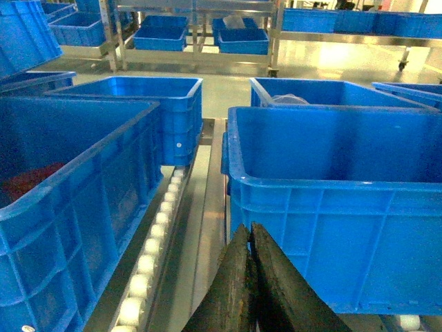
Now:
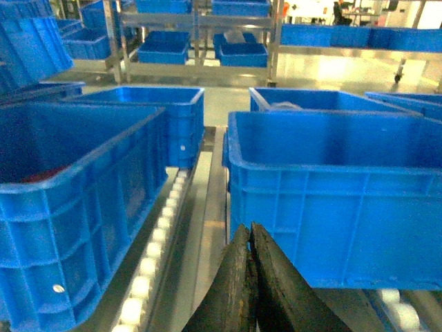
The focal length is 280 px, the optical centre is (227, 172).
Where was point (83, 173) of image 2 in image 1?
[55, 193]
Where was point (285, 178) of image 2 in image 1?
[295, 196]
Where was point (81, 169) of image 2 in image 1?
[51, 189]
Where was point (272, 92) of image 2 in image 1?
[274, 82]
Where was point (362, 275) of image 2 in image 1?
[379, 299]
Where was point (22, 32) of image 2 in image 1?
[2, 18]
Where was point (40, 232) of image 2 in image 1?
[1, 270]
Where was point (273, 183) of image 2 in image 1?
[280, 202]
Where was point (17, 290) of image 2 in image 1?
out of view
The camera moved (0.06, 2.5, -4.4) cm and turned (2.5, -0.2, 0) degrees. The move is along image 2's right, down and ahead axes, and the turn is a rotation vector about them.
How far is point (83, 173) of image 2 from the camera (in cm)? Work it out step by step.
Same point in image 1: (55, 193)
Lens distortion: small
Without the rotation = (55, 193) rotated by (-2.5, 0.2, 0) degrees = (56, 205)
Shift in y = 205 - 173 = 32 px
Pixels from centre = 205 - 172 = 33 px
Depth = (focal length · move down - pixels from centre · move ahead) / shift = (280 · 2.5 - 33 · (-4.4)) / 32 = (700 - (-145.2)) / 32 = 845.2 / 32 = 26.4 cm
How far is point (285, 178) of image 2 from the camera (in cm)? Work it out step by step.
Same point in image 1: (295, 196)
Lens distortion: small
Without the rotation = (295, 196) rotated by (-2.5, 0.2, 0) degrees = (296, 208)
Shift in y = 208 - 178 = 30 px
Pixels from centre = 208 - 172 = 36 px
Depth = (focal length · move down - pixels from centre · move ahead) / shift = (280 · 2.5 - 36 · (-4.4)) / 30 = (700 - (-158.4)) / 30 = 858.4 / 30 = 28.6 cm
